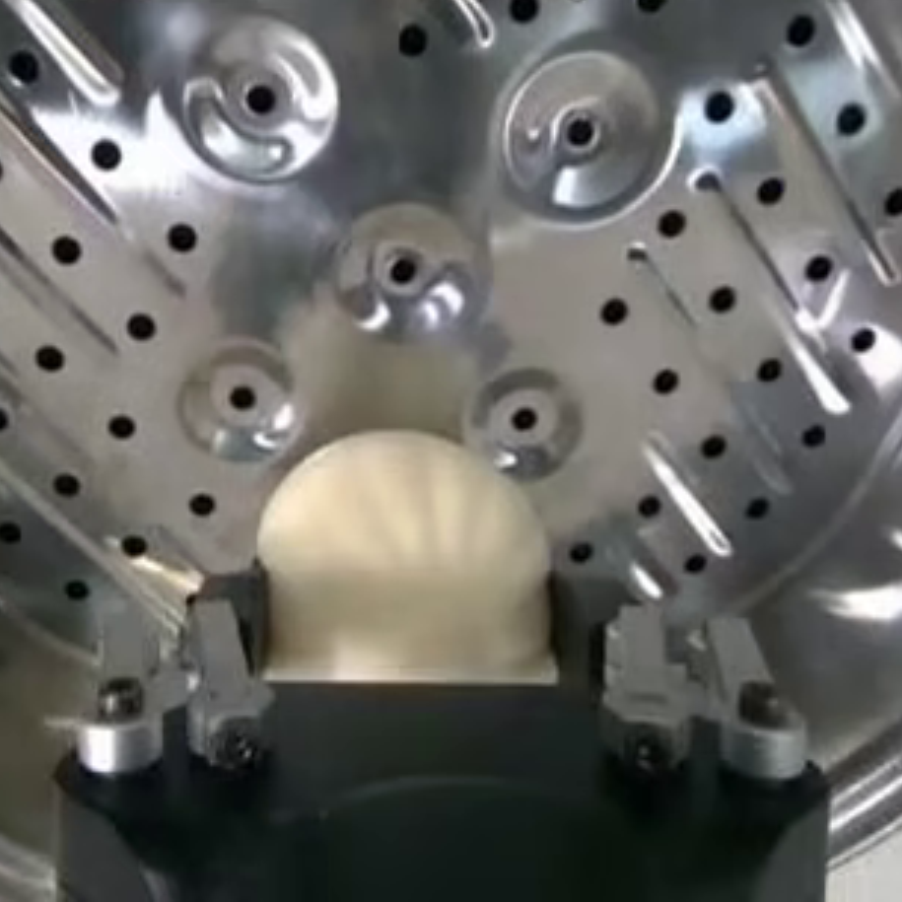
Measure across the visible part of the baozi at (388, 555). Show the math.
Real size ≈ 6.6 cm
Endpoints: (261, 555), (548, 555)
Size in pixels = 548 - 261 = 287 px
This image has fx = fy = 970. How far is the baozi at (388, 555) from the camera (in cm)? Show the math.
Distance = focal length · real size / size in pixels = 970 · 6.6 / 287 = 22.3 cm
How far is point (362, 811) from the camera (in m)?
0.13
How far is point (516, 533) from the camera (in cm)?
22.4
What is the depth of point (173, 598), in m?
0.27
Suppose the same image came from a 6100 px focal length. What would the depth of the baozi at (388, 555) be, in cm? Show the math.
Distance = focal length · real size / size in pixels = 6100 · 6.6 / 287 = 140.3 cm
